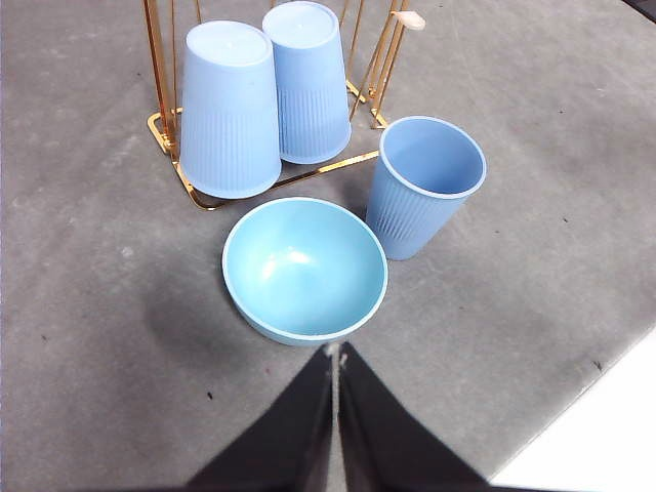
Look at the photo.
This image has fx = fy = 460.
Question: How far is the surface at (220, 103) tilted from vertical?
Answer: 9°

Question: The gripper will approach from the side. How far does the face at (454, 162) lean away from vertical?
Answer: 11°

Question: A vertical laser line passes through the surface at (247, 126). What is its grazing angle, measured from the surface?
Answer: 11°

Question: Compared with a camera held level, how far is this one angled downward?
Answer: 55°

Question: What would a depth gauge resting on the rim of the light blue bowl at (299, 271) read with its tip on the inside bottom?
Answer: 50 mm

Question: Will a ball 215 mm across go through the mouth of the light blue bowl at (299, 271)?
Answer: No

